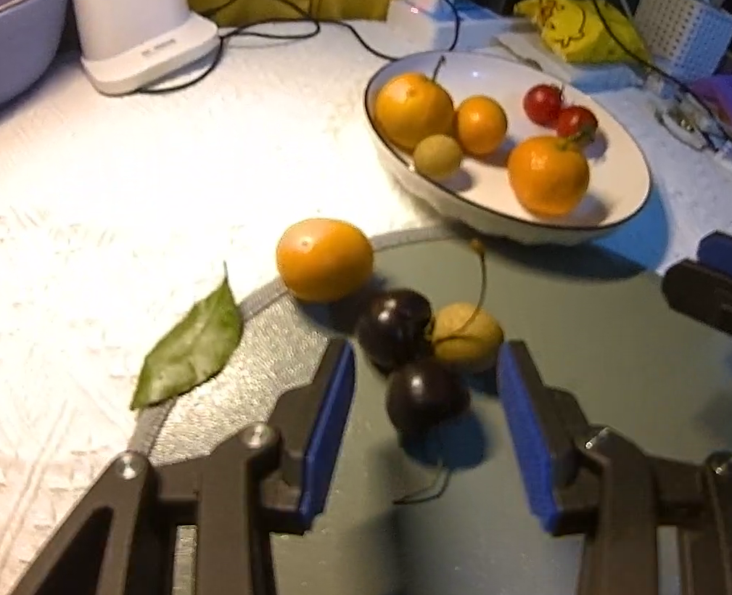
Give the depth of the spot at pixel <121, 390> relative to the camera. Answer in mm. Approx. 147 millimeters.
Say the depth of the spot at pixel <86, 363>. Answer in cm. Approx. 14.9 centimeters.
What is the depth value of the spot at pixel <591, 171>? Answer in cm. Approx. 25.3 centimeters.
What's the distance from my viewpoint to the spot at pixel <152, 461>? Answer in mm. Approx. 133 millimeters.
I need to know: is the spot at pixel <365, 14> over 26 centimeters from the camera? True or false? True.
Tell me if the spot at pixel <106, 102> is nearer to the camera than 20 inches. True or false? True.
